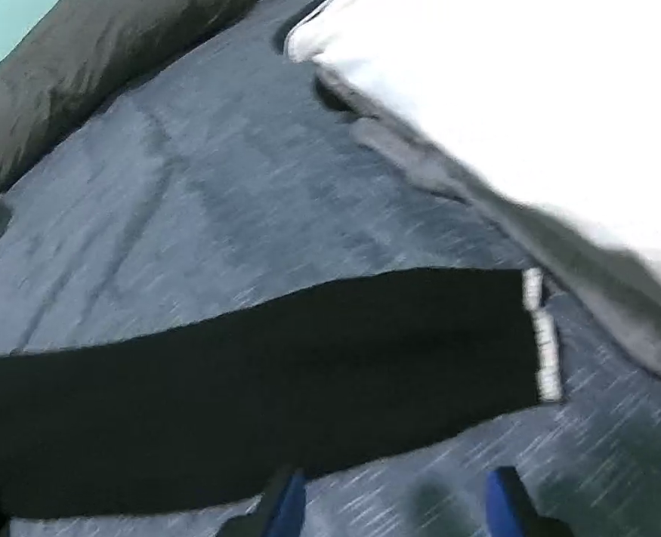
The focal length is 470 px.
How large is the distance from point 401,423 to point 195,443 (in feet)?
0.372

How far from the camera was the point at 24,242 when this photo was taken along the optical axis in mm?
551

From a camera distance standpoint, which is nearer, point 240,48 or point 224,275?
point 224,275

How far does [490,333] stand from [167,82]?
71.4 cm

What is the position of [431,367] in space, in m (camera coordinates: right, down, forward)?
(0.045, 0.044, 0.199)

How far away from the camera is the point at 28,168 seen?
30.07 inches

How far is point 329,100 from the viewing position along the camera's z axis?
36.7 centimetres

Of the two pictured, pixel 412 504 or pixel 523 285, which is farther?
pixel 523 285

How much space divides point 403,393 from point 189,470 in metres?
0.120

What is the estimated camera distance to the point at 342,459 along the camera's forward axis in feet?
0.626

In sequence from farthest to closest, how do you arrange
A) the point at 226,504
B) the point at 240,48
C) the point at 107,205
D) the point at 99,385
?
the point at 240,48, the point at 107,205, the point at 99,385, the point at 226,504

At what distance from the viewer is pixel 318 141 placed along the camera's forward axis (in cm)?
39.2

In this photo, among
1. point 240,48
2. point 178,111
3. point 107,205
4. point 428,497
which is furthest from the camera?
point 240,48

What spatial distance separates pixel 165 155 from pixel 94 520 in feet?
1.302

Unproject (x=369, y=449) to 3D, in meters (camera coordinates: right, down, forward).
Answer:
(0.016, 0.078, 0.188)

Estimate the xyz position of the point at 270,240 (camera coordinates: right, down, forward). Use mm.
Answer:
(-42, -20, 322)

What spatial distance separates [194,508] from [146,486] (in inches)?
1.41

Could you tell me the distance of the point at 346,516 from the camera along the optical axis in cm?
17.4

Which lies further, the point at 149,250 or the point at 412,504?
the point at 149,250

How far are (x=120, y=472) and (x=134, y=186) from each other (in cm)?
34.7

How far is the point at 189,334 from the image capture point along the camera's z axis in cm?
28.3

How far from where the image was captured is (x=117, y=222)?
44.9 cm

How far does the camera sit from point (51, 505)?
0.773 ft
